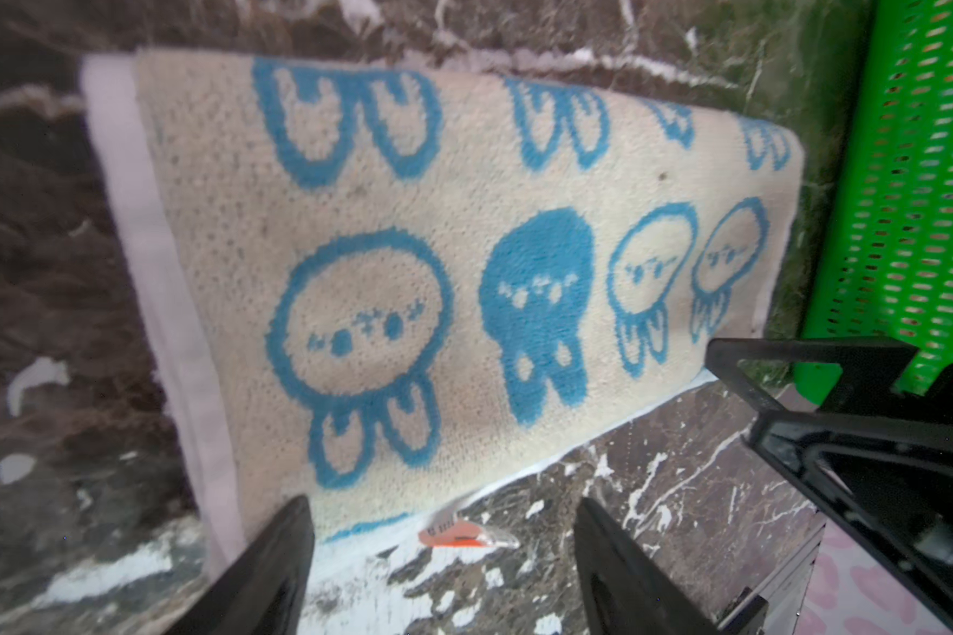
Are my fingertips within 50 millimetres of the towel at (441, 266)?
A) No
B) Yes
A
tcp to the green basket at (867, 298) along the approach axis, how far
A) 342 millimetres
B) 166 millimetres
B
What side-to-side motion aligns the claw with the green basket at (867, 298)?
A) left by 302 millimetres
B) right by 302 millimetres
B
